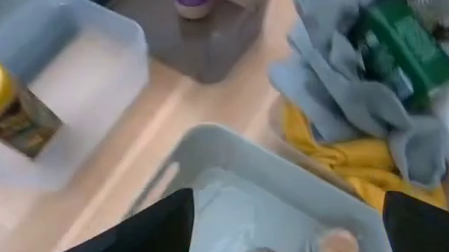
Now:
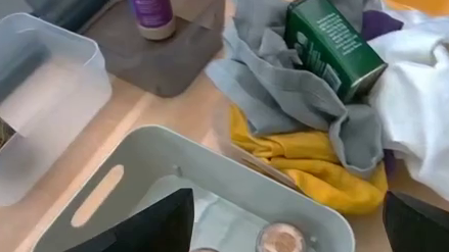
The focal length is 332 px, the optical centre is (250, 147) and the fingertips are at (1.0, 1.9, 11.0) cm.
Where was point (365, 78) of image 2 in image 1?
[439, 87]
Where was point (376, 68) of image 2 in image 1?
out of view
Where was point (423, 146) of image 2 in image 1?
out of view
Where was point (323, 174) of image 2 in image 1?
[383, 184]
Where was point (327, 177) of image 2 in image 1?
[387, 186]
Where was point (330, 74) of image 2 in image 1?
[401, 80]
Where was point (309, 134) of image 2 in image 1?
[370, 142]
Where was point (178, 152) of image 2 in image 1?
[232, 150]
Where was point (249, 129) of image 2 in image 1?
[312, 135]
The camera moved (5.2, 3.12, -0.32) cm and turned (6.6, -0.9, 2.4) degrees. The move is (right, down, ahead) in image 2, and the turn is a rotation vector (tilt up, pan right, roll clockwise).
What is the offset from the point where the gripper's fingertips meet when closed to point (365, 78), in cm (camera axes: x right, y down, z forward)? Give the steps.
In image 1: (439, 87)
Lens distortion: small
Without the rotation = (439, 87) rotated by (-6.6, 0.9, -2.4) degrees = (441, 118)
Disparity in x = 441 - 365 = 76 px
Pixels from centre = 441 - 250 = 191 px
Depth = (focal length * move right - pixels from centre * move ahead) / disparity = (332 * 5.2 - 191 * (-0.32)) / 76 = (1726.4 - (-61.12)) / 76 = 1787.52 / 76 = 23.5 cm
Right of the camera = (x - centre x) * depth / focal length = (365 - 250) * 23.5 / 332 = 8.1 cm
Down from the camera = (y - centre y) * depth / focal length = (78 - 147) * 23.5 / 332 = -4.9 cm
Offset = (right, down, depth) - fingertips = (8.1, -4.9, 23.5) - (1.0, 1.9, 11.0) = (7.1, -6.8, 12.5) cm
Is that point where the fingertips would close? no
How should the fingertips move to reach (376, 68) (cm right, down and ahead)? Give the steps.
In image 1: out of view, so can't triangulate
Depth by eye: about 23.1 cm
Right of the camera = (x - centre x) * depth / focal length = (376 - 250) * 23.1 / 332 = 8.8 cm
Down from the camera = (y - centre y) * depth / focal length = (68 - 147) * 23.1 / 332 = -5.5 cm
Offset = (right, down, depth) - fingertips = (8.8, -5.5, 23.1) - (1.0, 1.9, 11.0) = (7.8, -7.4, 12.1) cm
Is that point where the fingertips would close? no
